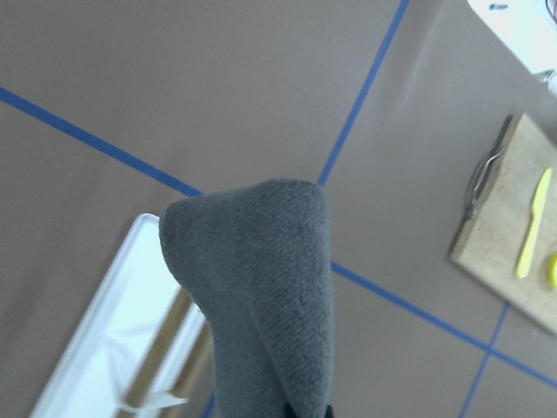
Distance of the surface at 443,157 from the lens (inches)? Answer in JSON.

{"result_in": 21.8}

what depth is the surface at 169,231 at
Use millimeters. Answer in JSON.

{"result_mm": 170}

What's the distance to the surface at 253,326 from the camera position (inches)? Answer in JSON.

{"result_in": 5.6}

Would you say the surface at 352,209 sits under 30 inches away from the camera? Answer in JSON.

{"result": true}

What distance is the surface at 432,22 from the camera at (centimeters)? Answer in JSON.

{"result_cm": 52.6}

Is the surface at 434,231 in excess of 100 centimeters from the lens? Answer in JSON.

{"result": false}

